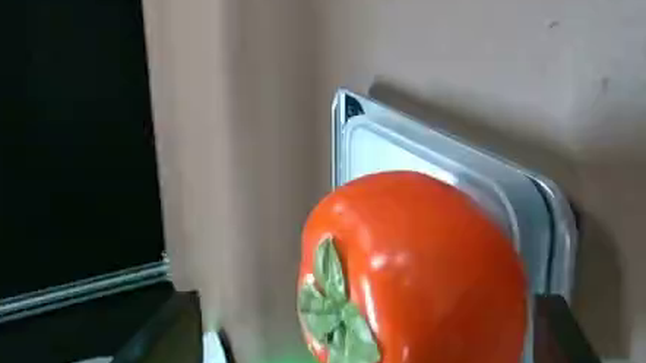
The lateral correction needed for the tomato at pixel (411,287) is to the right.
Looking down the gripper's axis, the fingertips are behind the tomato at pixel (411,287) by 0.010 metres.
